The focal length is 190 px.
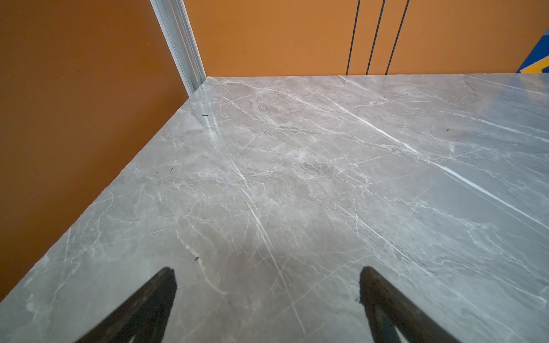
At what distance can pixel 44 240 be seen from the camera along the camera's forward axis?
0.222m

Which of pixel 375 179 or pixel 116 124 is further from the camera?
pixel 116 124

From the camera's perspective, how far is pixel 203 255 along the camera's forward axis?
183 millimetres

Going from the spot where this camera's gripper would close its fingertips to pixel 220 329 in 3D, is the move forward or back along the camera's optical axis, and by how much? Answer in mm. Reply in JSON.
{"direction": "forward", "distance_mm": 51}

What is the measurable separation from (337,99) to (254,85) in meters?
0.176

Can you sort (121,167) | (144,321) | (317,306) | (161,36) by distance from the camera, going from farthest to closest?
(161,36)
(121,167)
(317,306)
(144,321)

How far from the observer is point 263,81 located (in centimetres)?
42.1

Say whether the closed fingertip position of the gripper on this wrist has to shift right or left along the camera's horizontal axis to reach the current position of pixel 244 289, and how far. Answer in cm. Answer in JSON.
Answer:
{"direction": "left", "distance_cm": 1.9}

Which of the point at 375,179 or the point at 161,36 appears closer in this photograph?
the point at 375,179

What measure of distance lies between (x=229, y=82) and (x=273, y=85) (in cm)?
10.5

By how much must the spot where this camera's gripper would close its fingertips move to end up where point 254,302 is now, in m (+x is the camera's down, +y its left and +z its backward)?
(0.049, 0.010, -0.060)

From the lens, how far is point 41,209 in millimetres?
219

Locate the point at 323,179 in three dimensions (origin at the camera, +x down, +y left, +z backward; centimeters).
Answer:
(1.2, -6.6, -22.6)

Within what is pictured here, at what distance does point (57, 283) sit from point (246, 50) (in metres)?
0.434

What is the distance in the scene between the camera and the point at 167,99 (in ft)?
1.270

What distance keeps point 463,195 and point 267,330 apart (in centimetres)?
22.1

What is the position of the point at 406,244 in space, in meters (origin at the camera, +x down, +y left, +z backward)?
(0.063, -0.122, -0.169)

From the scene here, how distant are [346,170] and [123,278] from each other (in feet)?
0.828

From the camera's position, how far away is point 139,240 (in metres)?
0.201

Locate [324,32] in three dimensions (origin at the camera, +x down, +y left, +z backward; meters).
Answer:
(-0.235, -0.106, -0.356)

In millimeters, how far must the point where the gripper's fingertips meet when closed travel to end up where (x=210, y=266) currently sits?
103

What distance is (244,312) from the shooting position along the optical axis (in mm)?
150

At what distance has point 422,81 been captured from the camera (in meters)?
0.346

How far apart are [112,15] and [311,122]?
1.064 feet

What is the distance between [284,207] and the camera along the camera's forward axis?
0.208 meters

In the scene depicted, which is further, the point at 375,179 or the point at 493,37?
the point at 493,37

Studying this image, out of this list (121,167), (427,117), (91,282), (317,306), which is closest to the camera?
(317,306)
